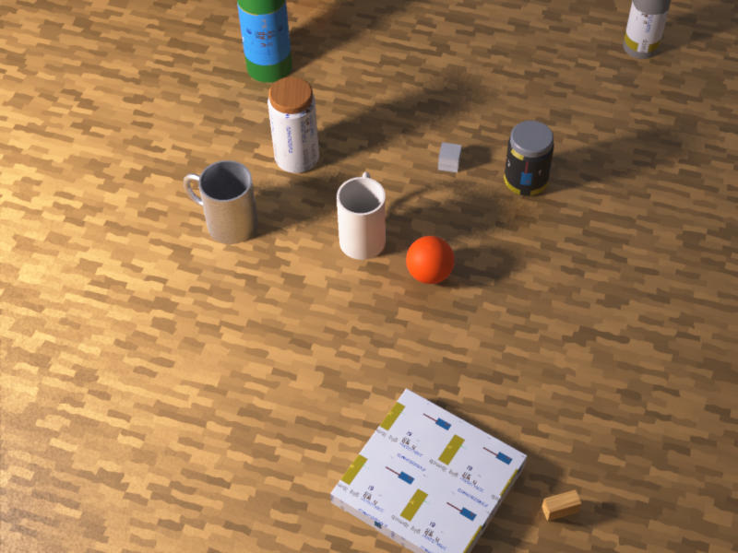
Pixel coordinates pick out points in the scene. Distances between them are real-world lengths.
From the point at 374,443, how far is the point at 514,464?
0.182 m

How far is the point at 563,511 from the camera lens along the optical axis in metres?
1.535

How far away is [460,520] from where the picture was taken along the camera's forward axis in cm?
151.8

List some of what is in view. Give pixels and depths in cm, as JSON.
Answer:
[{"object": "box", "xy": [428, 478], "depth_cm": 155.1}, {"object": "block", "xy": [561, 505], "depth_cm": 153.1}]

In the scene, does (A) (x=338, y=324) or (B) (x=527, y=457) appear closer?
(B) (x=527, y=457)

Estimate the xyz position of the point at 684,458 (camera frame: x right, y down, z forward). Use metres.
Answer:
(0.416, 0.240, 1.594)

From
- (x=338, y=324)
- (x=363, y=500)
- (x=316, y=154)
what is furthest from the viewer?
(x=316, y=154)

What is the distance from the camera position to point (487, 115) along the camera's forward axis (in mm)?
1941

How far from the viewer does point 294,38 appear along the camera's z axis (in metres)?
2.047

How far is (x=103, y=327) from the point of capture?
1724mm

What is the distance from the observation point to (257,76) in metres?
1.984

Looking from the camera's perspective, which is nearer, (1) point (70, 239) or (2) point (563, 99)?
(1) point (70, 239)

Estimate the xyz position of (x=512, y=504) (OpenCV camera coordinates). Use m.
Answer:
(0.185, 0.294, 1.561)

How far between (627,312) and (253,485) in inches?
22.92

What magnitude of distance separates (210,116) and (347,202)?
32.6cm

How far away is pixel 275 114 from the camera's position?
69.92 inches

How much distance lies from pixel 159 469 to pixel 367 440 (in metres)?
0.278

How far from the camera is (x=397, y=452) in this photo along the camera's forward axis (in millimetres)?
1573
